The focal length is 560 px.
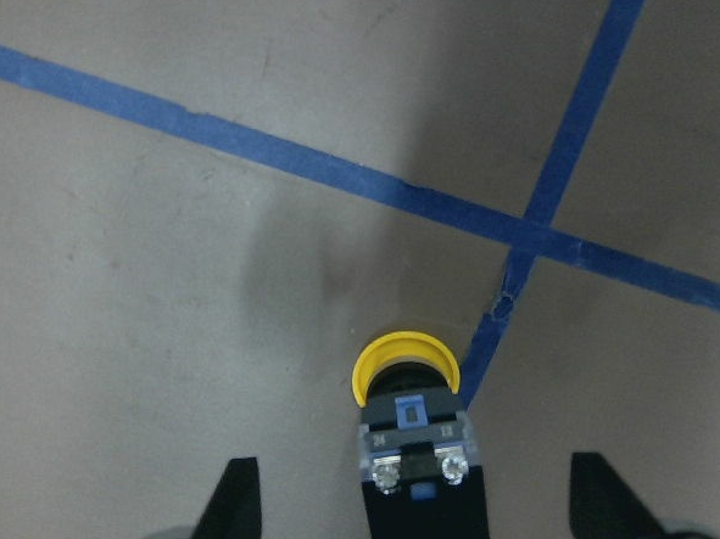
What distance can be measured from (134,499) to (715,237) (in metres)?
0.238

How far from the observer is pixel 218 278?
0.196m

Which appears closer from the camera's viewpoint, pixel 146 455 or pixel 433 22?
pixel 433 22

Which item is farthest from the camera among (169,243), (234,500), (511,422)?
(511,422)

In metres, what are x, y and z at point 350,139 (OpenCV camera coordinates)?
(-0.003, -0.042, 0.182)

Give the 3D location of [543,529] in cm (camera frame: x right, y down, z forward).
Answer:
(7.6, 10.8, 23.3)

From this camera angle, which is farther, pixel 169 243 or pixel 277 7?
pixel 169 243

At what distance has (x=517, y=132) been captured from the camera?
0.595 feet

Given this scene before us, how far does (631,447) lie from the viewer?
221 mm

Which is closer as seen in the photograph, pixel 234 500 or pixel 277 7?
pixel 234 500

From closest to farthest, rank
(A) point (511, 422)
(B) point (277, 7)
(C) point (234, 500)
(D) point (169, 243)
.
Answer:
(C) point (234, 500)
(B) point (277, 7)
(D) point (169, 243)
(A) point (511, 422)

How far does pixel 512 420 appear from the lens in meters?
0.216

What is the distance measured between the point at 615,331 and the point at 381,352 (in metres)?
0.086

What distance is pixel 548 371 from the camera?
0.209m

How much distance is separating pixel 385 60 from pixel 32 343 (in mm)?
157

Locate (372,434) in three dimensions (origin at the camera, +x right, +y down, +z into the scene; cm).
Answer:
(0.3, 4.4, 15.0)

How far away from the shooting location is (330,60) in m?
0.174

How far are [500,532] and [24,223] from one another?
21.5cm

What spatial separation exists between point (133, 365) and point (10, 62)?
10.6 centimetres

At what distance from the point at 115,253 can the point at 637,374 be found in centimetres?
19.3

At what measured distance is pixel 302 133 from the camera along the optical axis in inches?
7.12

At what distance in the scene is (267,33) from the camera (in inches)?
6.74

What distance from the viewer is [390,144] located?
18.2 centimetres
